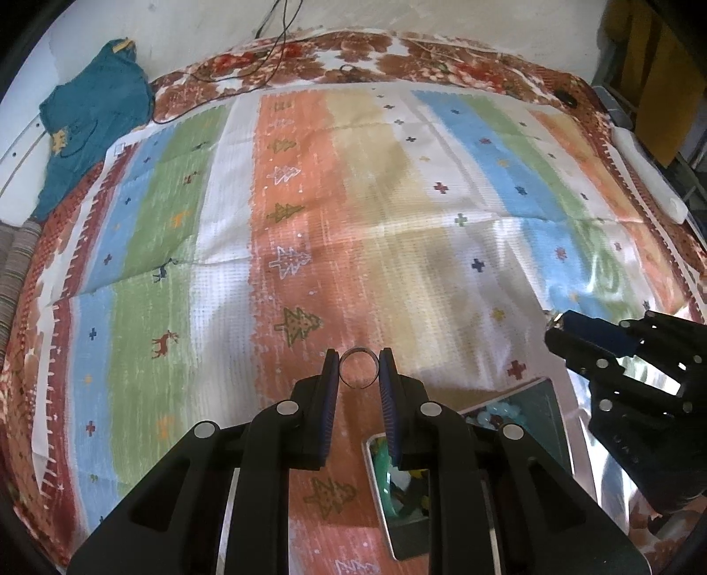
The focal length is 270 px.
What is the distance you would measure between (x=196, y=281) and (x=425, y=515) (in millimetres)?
299

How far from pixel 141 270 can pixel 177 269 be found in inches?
2.48

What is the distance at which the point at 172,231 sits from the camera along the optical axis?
0.269m

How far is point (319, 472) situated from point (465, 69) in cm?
89.8

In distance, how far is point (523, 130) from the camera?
17.06 inches

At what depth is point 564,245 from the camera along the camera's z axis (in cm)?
28.7

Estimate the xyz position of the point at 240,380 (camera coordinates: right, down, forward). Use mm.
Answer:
(-99, 74, 204)

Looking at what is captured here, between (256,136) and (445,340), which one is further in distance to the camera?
(256,136)

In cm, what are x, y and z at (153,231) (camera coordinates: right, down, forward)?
(-26.2, -7.7, 26.9)

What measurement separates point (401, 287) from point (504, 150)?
0.345 m

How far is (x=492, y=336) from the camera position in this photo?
9.22 inches

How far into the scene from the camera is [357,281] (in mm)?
256

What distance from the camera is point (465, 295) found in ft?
0.827

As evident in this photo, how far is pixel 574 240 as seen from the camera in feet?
0.964

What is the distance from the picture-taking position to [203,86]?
1.499 ft

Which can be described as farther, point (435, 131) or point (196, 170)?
point (435, 131)

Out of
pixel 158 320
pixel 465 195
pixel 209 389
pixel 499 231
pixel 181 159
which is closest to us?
pixel 209 389
